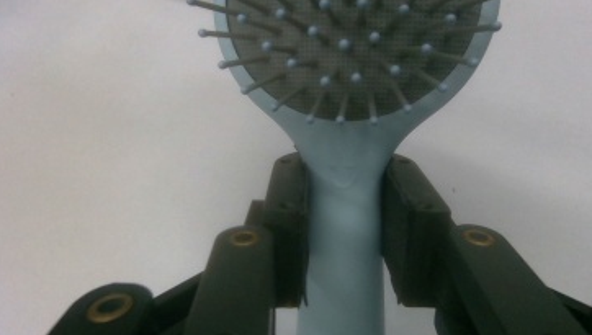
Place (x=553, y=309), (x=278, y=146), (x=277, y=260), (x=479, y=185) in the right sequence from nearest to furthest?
(x=553, y=309) → (x=277, y=260) → (x=479, y=185) → (x=278, y=146)

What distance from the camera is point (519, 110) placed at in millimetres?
184

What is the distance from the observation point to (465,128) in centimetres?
18.4

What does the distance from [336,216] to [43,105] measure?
0.223 meters

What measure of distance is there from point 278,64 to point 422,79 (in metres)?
0.034

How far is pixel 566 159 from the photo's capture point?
0.170 m

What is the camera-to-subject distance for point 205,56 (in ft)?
0.747

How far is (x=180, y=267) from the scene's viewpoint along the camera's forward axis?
173 mm

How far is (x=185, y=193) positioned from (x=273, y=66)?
12.2cm

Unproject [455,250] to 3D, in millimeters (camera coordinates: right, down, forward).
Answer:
(30, 16, 67)

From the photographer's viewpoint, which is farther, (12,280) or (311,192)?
(12,280)

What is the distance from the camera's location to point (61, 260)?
0.182 m

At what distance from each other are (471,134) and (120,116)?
7.92 inches

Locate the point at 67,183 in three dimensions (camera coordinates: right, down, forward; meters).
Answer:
(-0.126, 0.009, 0.201)

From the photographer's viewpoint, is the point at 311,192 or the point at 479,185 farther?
the point at 479,185

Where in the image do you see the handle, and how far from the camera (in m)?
(344, 206), 0.090 m

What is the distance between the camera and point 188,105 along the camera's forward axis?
213 mm

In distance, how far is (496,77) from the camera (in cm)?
19.5
